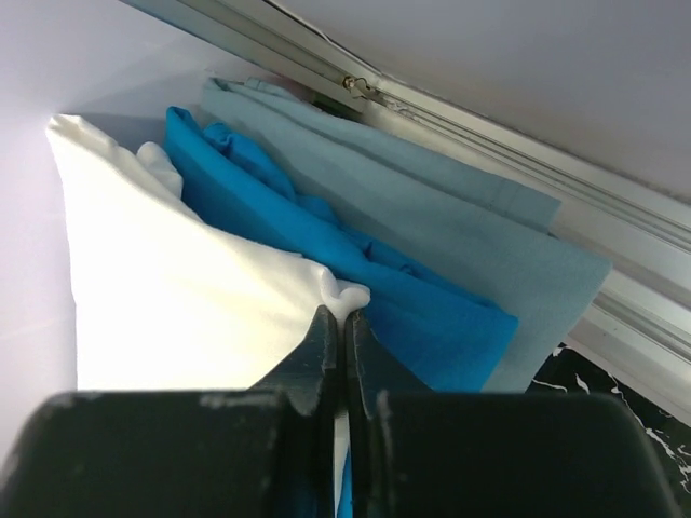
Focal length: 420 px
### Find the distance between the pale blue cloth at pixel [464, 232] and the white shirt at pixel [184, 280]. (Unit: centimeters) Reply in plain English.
Around 11.8 centimeters.

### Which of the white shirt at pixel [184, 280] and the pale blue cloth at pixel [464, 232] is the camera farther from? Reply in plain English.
I think the white shirt.

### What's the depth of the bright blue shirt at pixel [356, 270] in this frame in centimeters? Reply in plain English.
Somewhere near 14.7 centimeters.

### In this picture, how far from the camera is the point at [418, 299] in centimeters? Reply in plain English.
Around 14.1 centimeters.

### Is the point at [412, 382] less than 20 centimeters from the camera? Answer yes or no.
Yes.

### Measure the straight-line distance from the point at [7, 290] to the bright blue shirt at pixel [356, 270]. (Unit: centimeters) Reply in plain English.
20.9 centimeters or so.

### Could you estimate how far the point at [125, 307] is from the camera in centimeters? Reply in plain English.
The point at [125, 307] sits about 21.1 centimeters away.

